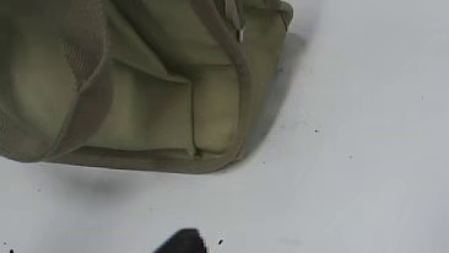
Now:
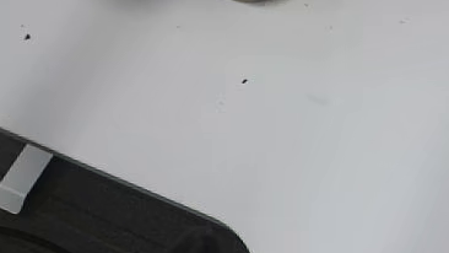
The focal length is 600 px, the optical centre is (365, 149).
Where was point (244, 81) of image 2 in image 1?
[220, 242]
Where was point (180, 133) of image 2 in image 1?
out of view
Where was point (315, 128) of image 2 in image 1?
out of view
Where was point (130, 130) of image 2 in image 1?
out of view
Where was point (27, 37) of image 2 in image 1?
[11, 252]
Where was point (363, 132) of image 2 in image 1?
out of view
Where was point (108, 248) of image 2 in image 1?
out of view
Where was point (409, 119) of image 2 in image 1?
[378, 239]
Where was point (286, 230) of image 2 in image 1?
out of view
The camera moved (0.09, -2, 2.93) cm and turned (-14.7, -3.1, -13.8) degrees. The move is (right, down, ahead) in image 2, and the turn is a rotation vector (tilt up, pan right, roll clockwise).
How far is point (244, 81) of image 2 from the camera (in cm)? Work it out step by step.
Same point in image 1: (220, 242)
Lens distortion: small
Without the rotation = (220, 242) rotated by (14.7, 3.1, 13.8) degrees = (254, 55)
Disparity in y = 55 - 81 = -26 px
Pixels from centre = 55 - 149 = -94 px
Depth = (focal length * move down - pixels from centre * move ahead) / disparity = (600 * (-2) - (-94) * 2.93) / (-26) = (-1200 - (-275.42)) / (-26) = -924.58 / (-26) = 35.6 cm
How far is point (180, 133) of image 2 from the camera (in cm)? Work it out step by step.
Same point in image 1: out of view, so can't triangulate
Estimated depth ~ 34.2 cm
